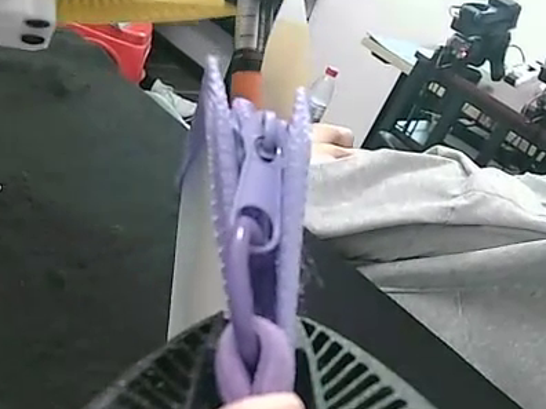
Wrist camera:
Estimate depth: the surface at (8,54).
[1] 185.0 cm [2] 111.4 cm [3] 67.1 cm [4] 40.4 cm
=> 3
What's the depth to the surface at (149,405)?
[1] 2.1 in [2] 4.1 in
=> 2
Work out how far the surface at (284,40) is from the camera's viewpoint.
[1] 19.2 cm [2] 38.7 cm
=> 1
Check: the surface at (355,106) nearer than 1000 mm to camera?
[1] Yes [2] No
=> 2
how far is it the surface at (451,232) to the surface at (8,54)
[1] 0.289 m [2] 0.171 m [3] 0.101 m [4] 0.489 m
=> 4
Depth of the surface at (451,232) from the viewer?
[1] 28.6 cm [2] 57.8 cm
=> 2
